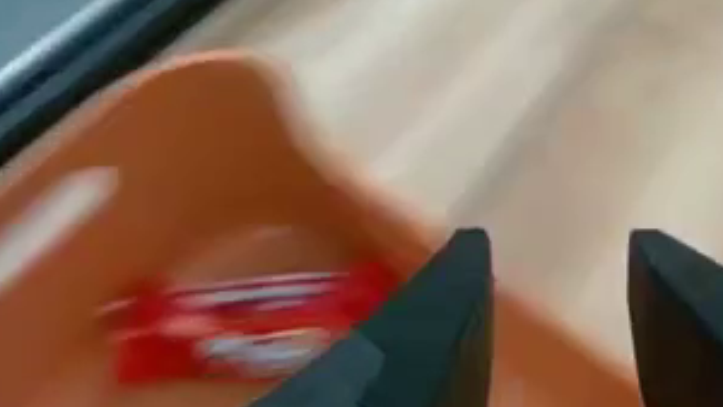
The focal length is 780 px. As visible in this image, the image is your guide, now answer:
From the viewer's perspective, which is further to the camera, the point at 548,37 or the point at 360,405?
the point at 548,37

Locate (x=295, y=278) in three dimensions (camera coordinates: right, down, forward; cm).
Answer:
(-1.9, 2.3, 25.4)

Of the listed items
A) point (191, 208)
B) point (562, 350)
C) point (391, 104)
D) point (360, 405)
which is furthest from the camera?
point (391, 104)

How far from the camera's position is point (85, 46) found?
302mm

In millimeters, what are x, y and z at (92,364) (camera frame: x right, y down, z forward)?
(-78, 47, 254)

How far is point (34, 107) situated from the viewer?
0.29 metres

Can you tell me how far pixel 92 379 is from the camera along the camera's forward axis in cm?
25.5

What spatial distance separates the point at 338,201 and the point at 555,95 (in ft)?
0.35

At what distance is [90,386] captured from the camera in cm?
25.5

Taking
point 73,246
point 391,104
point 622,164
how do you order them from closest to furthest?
point 73,246, point 622,164, point 391,104

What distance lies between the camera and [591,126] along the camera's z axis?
0.942 ft

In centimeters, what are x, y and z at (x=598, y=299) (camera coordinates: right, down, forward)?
(8.0, 3.3, 25.8)

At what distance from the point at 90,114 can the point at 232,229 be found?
69mm

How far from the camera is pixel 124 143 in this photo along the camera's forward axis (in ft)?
0.73

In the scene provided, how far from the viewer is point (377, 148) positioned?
0.29 meters

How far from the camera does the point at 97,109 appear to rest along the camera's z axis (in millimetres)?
214

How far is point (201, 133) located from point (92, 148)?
0.03m

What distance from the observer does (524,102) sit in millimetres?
295

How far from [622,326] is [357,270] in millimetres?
89

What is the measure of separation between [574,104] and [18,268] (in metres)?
0.19

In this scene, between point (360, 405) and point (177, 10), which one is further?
point (177, 10)

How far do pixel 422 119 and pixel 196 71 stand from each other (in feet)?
0.34

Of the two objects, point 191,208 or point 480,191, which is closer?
point 191,208
